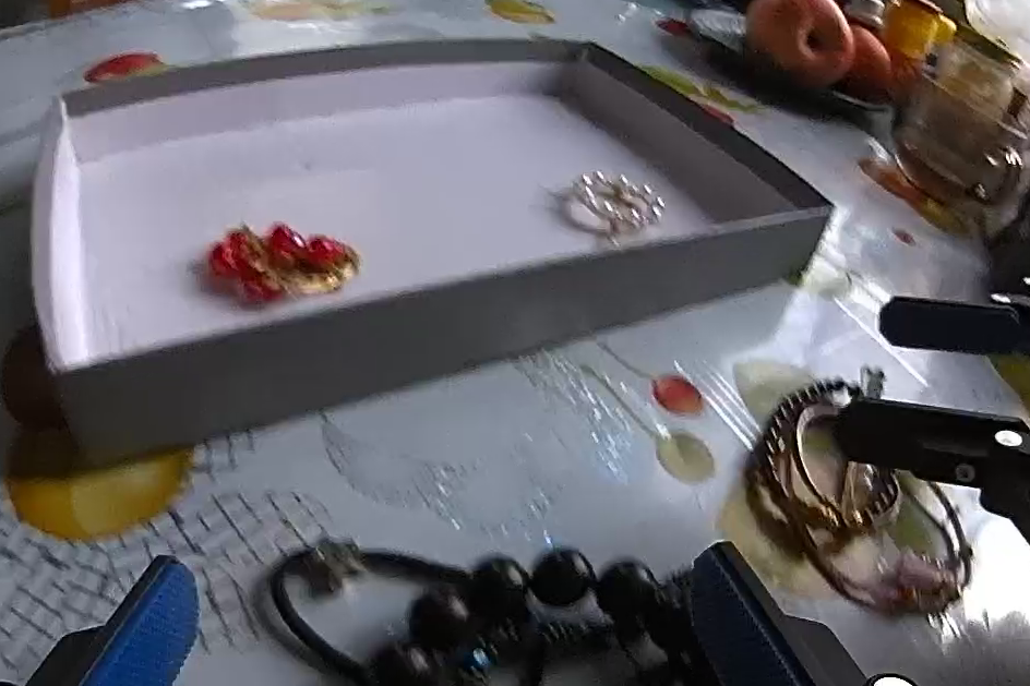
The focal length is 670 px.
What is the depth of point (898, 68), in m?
0.51
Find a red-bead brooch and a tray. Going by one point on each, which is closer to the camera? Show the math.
Red-bead brooch: pixel (279, 265), depth ≈ 21.6 cm
Tray: pixel (431, 157), depth ≈ 30.0 cm
Compare the depths: 21.6 < 30.0
Closer: red-bead brooch
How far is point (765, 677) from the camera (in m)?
0.08
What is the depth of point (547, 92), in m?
0.37
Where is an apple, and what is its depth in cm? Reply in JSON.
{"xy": [794, 24], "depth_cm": 42.1}
